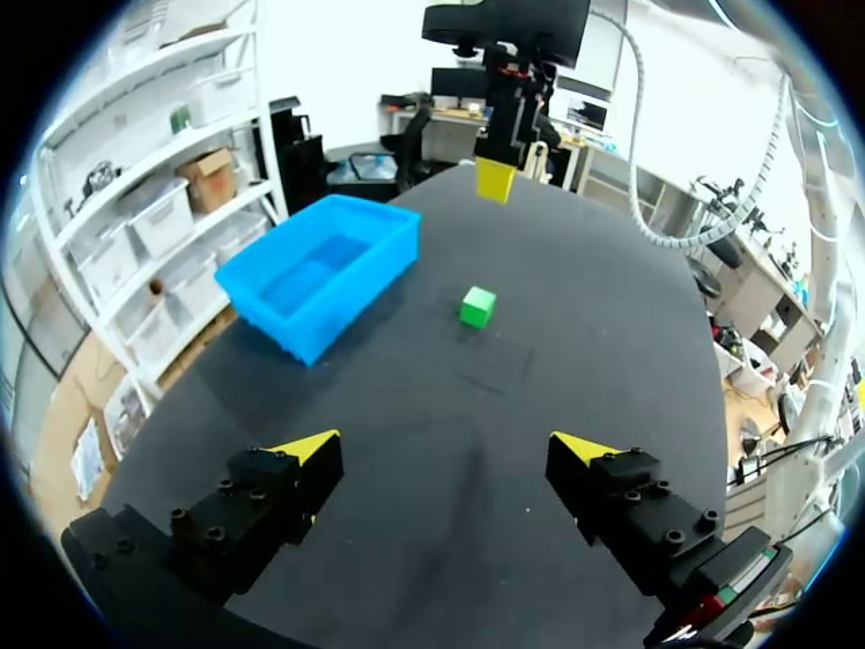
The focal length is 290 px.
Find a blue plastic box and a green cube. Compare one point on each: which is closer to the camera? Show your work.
Blue plastic box: at (307, 277), depth ≈ 35.6 cm
Green cube: at (479, 303), depth ≈ 30.6 cm
Compare the depths: 30.6 < 35.6
Answer: green cube
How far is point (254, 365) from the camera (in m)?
0.263
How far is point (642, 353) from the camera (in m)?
0.315
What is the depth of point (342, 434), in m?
0.228
